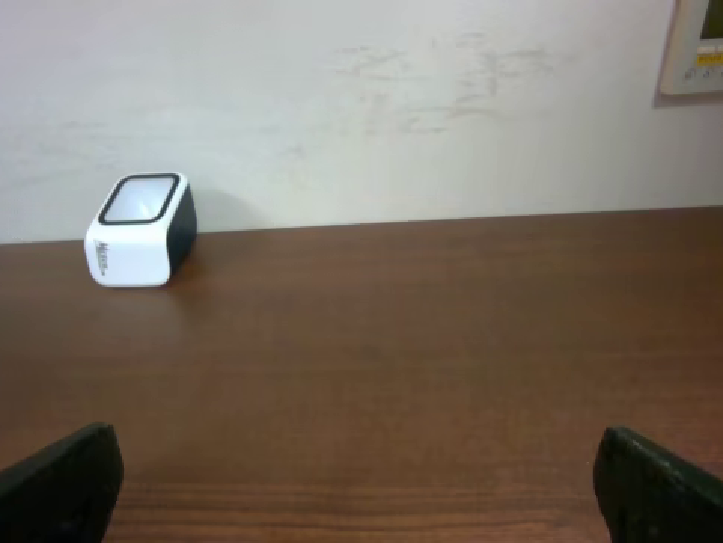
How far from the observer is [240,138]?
58.5 centimetres

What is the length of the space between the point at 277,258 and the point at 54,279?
253mm

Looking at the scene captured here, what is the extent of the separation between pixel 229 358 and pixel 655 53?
555 millimetres

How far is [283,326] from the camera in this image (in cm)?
44.0

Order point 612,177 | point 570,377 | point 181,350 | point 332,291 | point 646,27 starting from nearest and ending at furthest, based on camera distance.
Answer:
point 570,377 < point 181,350 < point 332,291 < point 646,27 < point 612,177

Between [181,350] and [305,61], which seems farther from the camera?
[305,61]

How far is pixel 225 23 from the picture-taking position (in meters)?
0.53

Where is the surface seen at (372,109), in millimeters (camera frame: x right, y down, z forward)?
(13, -189, 570)

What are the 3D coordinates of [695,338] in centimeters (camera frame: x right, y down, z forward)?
(27.0, 5.4, 39.6)

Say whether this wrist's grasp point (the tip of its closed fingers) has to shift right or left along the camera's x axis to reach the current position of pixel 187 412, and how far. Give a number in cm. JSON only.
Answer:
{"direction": "left", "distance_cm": 12.4}

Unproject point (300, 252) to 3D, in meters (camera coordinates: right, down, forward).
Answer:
(-0.071, -0.022, 0.571)

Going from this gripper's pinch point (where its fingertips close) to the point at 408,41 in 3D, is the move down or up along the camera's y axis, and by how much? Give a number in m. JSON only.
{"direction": "up", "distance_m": 0.287}

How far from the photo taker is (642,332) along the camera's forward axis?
0.41 metres

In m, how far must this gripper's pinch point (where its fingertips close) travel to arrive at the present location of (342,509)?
0.21

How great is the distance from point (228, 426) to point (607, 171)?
21.04 inches

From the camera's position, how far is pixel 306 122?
57.8 cm

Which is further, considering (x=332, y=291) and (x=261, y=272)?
(x=261, y=272)

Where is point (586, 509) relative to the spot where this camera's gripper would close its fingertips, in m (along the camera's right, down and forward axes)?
(0.125, 0.096, 0.174)

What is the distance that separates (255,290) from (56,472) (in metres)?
0.43

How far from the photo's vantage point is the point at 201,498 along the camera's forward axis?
287mm

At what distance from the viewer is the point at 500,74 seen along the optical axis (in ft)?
1.81

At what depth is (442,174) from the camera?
23.96 inches

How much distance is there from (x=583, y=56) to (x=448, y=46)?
0.500ft

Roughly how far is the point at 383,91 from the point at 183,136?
24.5 cm

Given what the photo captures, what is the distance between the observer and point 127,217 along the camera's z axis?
1.690 feet

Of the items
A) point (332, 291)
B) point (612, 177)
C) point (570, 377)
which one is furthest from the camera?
point (612, 177)

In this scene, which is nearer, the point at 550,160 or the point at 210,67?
the point at 210,67
